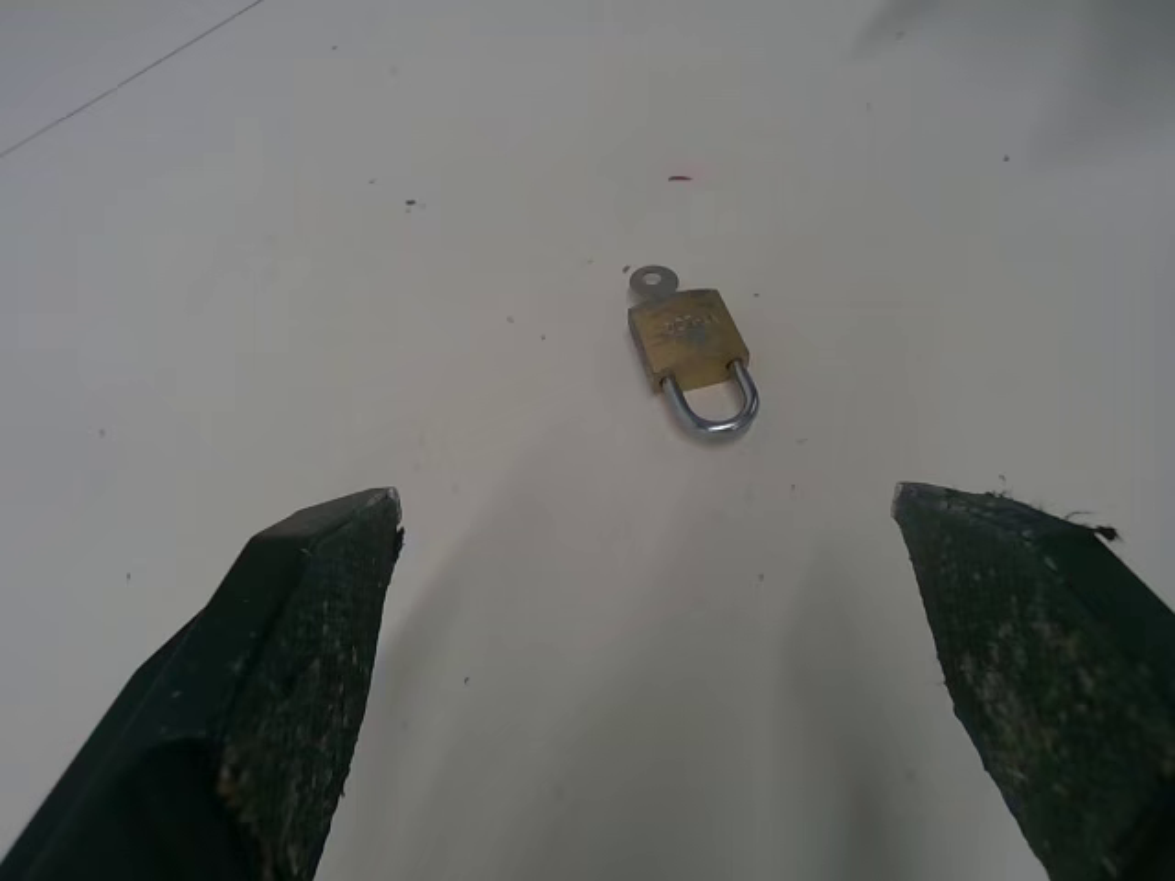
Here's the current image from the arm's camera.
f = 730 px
**distance from camera to the brass padlock?
A. 9.8 in
B. 6.8 in**
B

**How far should the jaws open to grab the brass padlock?
A. 1.0 in
B. 1.6 in**
A

